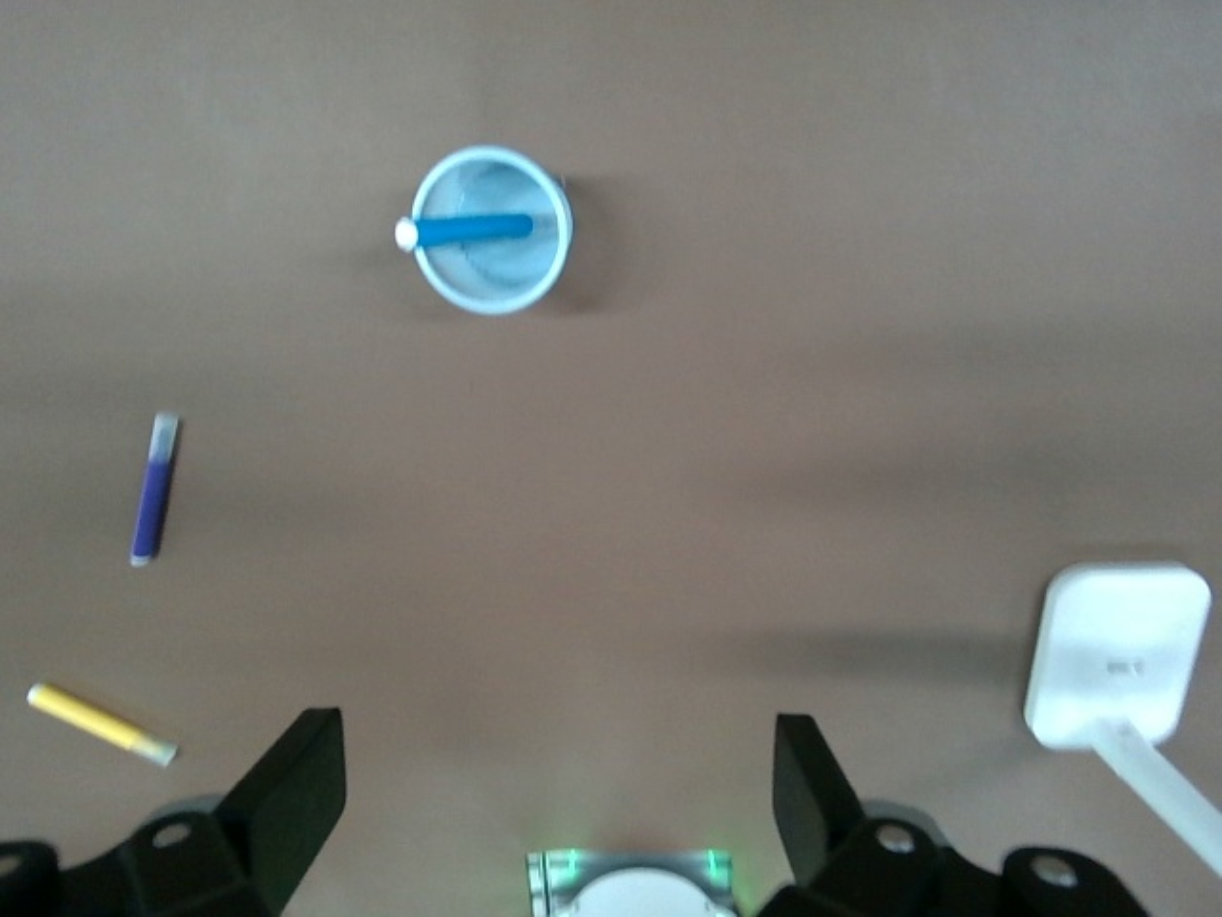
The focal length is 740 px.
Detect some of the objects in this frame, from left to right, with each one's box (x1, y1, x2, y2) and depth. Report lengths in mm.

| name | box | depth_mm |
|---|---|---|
| yellow marker | [27, 682, 178, 766] | 654 |
| blue marker | [130, 413, 179, 567] | 584 |
| light blue cup | [395, 145, 575, 315] | 442 |
| blue marker | [395, 214, 535, 252] | 407 |
| white plastic device | [1025, 562, 1222, 875] | 591 |

